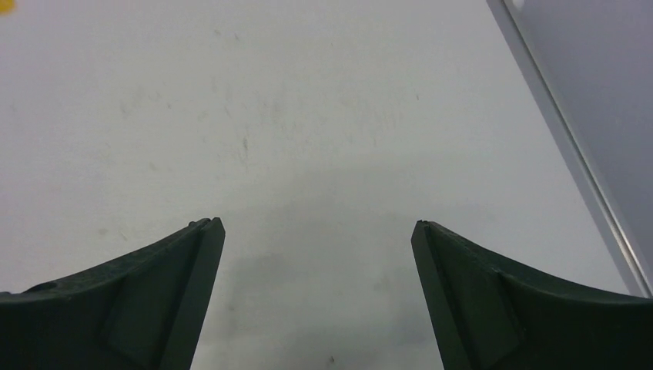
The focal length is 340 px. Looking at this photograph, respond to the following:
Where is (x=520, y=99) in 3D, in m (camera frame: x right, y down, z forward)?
(0.182, -0.078, 0.307)

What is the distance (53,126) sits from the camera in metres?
0.221

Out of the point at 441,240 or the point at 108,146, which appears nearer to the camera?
the point at 441,240

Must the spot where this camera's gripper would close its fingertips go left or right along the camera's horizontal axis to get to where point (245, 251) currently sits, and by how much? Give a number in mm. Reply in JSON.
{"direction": "left", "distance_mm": 46}

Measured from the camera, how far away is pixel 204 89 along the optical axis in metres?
0.253

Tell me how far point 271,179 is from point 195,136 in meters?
0.062

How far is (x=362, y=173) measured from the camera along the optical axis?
24.6 centimetres

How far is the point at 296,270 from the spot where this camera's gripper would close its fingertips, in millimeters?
71

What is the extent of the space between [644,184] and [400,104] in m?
0.226

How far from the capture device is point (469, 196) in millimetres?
253

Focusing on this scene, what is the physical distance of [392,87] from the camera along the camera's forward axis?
28.6cm

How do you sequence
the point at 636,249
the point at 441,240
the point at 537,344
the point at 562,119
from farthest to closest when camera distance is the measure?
the point at 562,119
the point at 636,249
the point at 441,240
the point at 537,344

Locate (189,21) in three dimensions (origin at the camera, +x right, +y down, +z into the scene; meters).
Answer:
(-0.114, -0.138, 0.279)

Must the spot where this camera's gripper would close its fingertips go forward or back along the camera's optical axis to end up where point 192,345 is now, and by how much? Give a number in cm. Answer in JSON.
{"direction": "back", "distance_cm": 3.3}

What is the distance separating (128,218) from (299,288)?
0.374ft

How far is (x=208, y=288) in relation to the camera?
0.437 feet

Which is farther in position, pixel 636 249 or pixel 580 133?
pixel 580 133

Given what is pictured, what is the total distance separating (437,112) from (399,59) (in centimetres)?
6.2

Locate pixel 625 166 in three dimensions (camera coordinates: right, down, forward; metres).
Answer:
(0.274, -0.016, 0.300)

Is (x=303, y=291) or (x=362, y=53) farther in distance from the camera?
(x=362, y=53)

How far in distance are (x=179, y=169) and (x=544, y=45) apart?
0.404m

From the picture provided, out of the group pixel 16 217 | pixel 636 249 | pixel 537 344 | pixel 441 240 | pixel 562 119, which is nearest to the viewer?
pixel 537 344

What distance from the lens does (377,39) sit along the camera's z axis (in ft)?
1.012

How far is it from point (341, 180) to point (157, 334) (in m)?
0.166

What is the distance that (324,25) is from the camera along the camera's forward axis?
304 mm

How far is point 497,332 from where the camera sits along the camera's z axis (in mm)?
81

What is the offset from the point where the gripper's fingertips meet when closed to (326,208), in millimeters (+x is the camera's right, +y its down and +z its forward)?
(4, -2, 80)
